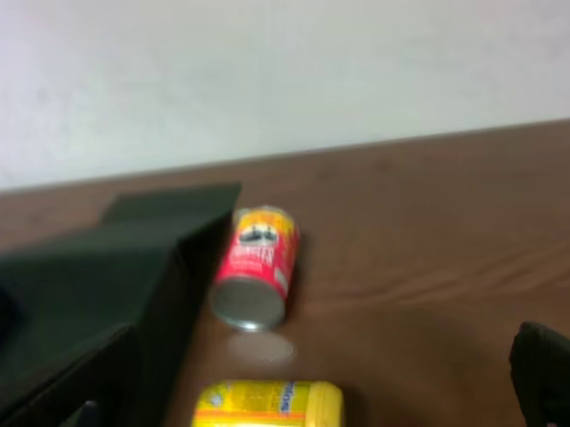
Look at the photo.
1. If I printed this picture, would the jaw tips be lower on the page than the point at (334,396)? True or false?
False
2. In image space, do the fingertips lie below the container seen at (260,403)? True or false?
False
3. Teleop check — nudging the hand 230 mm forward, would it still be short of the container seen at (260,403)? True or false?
False
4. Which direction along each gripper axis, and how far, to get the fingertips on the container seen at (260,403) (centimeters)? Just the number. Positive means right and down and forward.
(-3.9, 13.7, 9.6)
